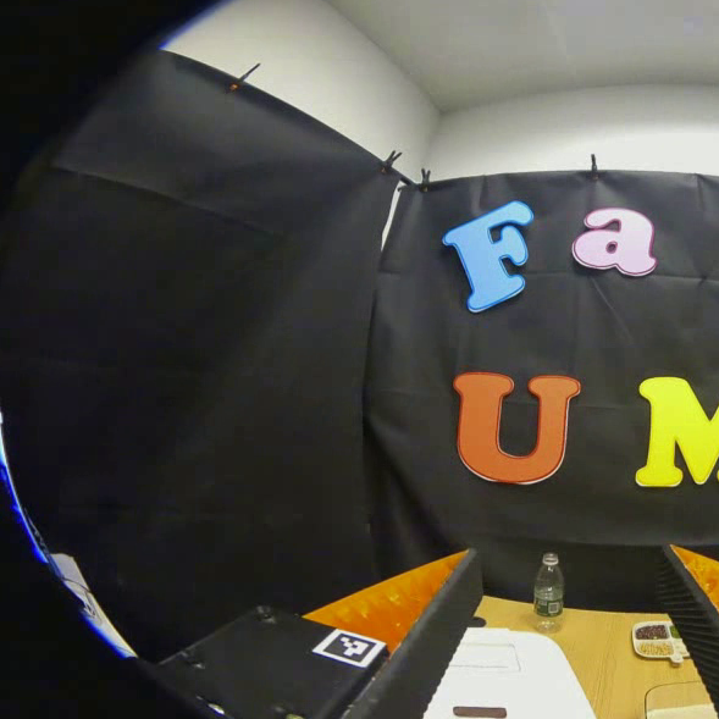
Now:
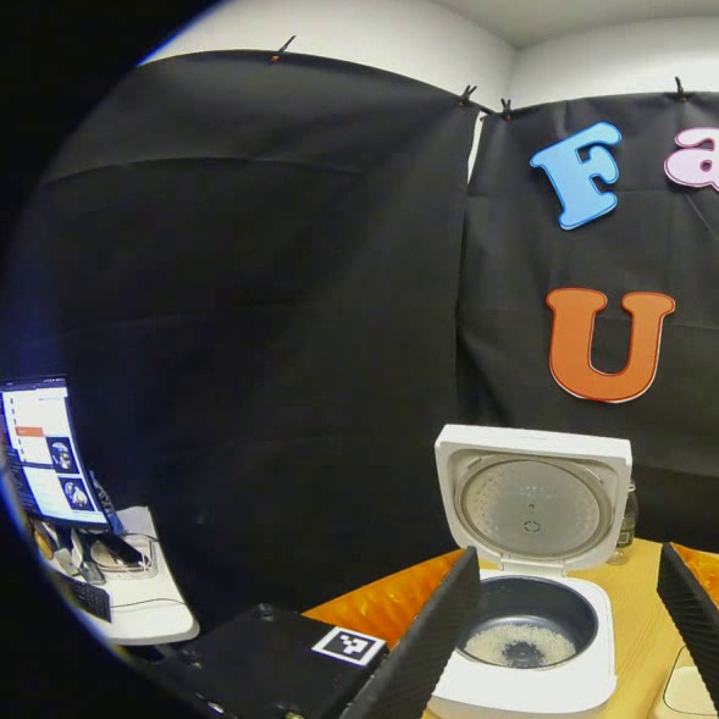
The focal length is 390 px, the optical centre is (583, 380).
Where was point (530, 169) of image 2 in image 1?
[442, 247]
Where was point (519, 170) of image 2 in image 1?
[431, 247]
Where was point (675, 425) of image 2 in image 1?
[587, 501]
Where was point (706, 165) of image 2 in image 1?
[611, 246]
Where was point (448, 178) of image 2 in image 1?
[363, 250]
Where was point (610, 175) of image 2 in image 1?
[520, 256]
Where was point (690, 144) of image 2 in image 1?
[598, 225]
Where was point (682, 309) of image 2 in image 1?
[588, 391]
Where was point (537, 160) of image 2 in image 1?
[450, 238]
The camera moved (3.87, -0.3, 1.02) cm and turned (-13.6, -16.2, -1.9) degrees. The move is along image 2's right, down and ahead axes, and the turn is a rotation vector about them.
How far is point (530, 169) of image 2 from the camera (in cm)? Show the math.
Match in image 1: (442, 247)
Lens distortion: too large to triangulate
Depth ≈ 90.2 cm
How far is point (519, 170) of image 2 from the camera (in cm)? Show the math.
Match in image 1: (431, 247)
Lens distortion: too large to triangulate
Depth ≈ 90.9 cm
